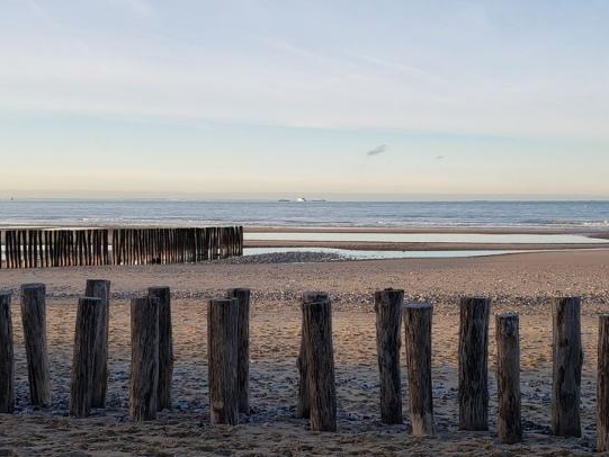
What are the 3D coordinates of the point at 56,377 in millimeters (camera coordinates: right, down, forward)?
(-2457, 1481, 8678)

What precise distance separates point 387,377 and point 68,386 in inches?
125

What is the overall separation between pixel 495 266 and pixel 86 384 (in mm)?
18546

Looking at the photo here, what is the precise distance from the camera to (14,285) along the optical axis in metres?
19.1

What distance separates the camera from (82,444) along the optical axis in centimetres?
606

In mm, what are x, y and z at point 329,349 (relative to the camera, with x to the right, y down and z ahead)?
(190, 926, 6653)

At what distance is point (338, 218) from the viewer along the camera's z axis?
260 feet

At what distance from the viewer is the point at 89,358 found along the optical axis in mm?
7087

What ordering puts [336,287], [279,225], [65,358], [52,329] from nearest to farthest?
[65,358], [52,329], [336,287], [279,225]

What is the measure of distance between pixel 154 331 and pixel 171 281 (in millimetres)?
13187

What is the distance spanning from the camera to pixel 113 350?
10355 mm

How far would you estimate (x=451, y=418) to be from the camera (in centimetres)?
713

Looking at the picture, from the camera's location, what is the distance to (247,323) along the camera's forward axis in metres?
7.49

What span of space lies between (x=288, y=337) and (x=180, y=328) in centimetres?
169

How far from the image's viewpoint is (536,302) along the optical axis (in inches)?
608

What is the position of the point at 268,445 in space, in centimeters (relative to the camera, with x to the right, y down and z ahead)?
(-25, 153, 615)

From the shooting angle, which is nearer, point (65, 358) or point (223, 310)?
point (223, 310)

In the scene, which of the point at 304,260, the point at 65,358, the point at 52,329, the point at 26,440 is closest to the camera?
the point at 26,440

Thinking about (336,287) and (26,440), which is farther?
(336,287)

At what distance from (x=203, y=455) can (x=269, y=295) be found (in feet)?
35.2

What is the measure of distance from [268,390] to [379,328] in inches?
67.0

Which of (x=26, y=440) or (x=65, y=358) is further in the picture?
(x=65, y=358)

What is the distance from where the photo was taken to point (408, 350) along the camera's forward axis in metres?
6.68
